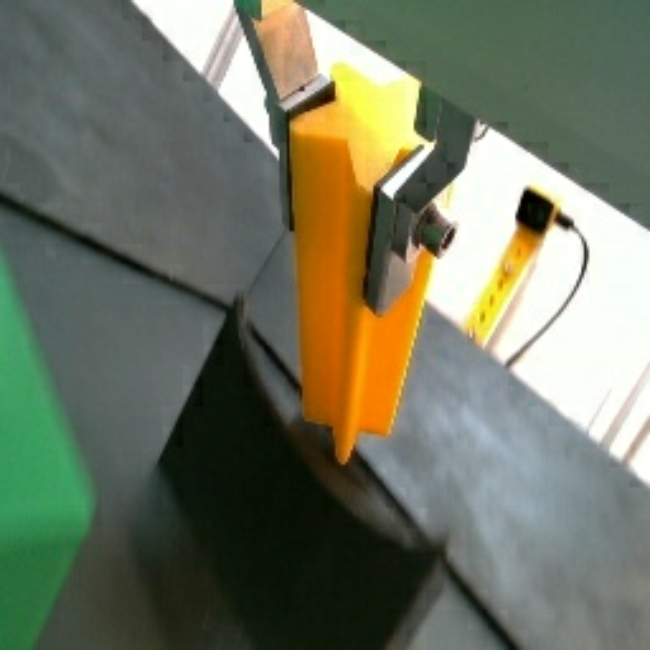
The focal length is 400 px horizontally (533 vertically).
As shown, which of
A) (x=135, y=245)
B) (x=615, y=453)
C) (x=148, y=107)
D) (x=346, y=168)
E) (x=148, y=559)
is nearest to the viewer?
(x=346, y=168)

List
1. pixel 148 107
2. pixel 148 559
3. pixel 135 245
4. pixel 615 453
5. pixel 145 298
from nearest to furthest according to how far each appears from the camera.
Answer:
pixel 148 559, pixel 145 298, pixel 135 245, pixel 148 107, pixel 615 453

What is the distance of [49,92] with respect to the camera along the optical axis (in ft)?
1.05

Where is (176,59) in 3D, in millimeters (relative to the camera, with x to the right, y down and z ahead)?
(-159, -228, 446)

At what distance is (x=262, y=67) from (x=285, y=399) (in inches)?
11.57

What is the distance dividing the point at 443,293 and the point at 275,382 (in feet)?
1.03

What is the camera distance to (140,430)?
0.21 m

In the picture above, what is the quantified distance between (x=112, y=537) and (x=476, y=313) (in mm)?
499

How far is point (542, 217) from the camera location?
0.50 metres

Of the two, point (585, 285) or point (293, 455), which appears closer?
point (293, 455)

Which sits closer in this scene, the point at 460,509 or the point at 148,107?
the point at 460,509

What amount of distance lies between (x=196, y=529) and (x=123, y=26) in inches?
15.14

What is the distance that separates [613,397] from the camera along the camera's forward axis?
17.92 inches

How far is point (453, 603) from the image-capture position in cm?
29.8

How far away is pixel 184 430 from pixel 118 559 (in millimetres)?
57

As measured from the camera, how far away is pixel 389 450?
0.39 meters

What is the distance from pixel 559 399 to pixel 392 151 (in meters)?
0.50

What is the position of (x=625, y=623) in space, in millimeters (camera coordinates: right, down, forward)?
(241, 173, 308)

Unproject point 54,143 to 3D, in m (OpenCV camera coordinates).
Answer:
(-0.213, -0.112, 0.319)

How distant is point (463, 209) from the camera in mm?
607

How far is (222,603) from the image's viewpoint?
0.16 metres

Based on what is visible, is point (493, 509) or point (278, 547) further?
point (493, 509)

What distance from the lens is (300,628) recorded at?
0.14m
